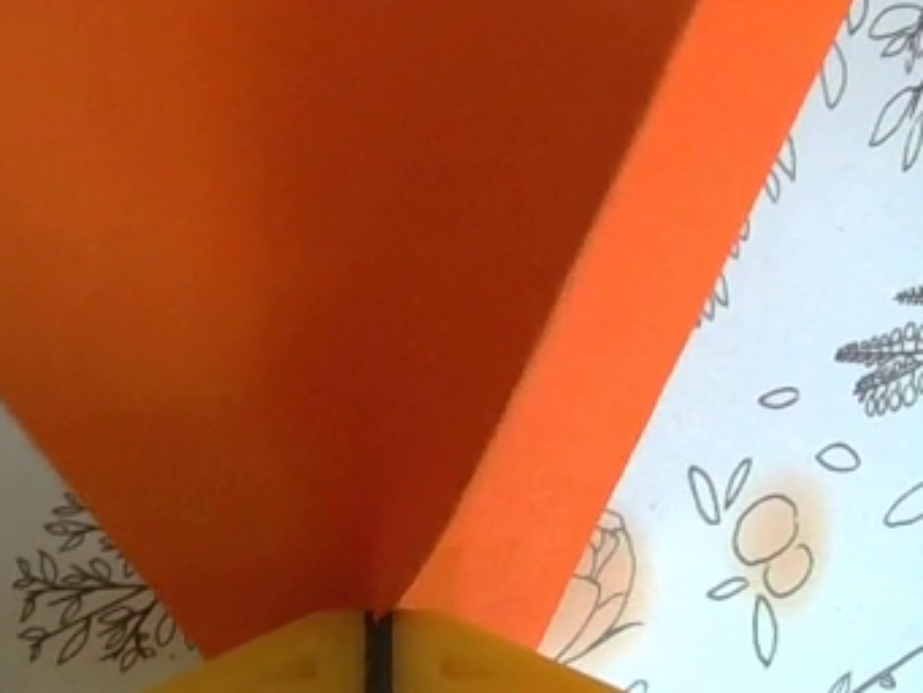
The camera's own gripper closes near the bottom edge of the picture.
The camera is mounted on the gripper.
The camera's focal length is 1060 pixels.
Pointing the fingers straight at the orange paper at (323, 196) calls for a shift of 0.5 cm to the left and 3.9 cm up.
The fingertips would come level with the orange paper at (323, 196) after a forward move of 1.4 cm.
